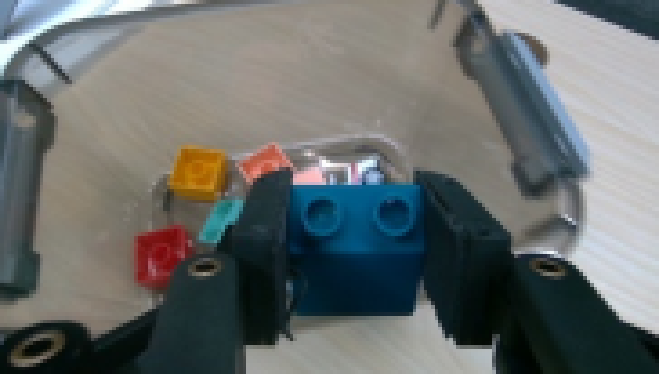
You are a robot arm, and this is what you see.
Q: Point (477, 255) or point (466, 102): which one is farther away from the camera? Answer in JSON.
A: {"value": "point (466, 102)"}
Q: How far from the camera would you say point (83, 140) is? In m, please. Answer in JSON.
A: {"value_m": 0.226}
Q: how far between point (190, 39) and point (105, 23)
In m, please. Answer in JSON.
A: {"value_m": 0.042}
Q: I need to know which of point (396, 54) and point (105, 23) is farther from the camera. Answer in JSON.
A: {"value": "point (396, 54)"}
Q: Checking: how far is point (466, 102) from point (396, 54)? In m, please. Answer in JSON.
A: {"value_m": 0.057}
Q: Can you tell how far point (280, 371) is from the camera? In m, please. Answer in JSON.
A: {"value_m": 0.249}
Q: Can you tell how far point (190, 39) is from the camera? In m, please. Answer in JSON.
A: {"value_m": 0.218}
